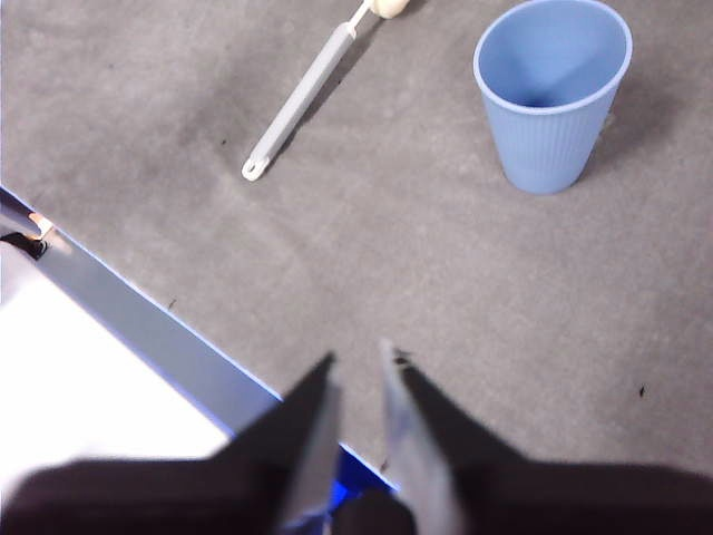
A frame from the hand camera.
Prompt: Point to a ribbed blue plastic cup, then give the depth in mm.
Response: <553, 91>, 336 mm

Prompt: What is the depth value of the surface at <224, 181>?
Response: Approximately 453 mm.

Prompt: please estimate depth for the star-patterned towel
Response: No star-patterned towel in view, so I can't say.

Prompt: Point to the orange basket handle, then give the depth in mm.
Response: I can't find the orange basket handle in this picture.

